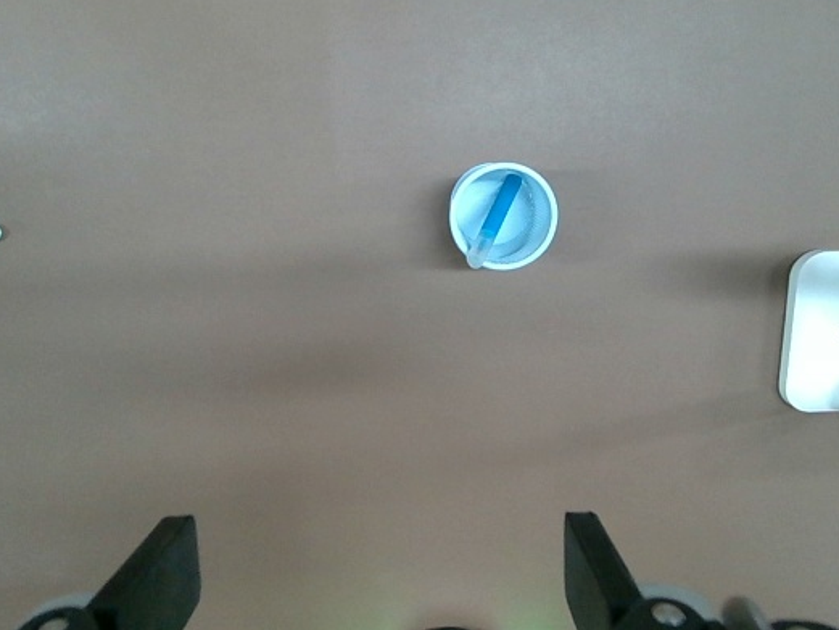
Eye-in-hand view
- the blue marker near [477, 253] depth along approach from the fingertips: 36.7 centimeters
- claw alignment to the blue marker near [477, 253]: right by 6.0 centimeters / up by 5.4 centimeters
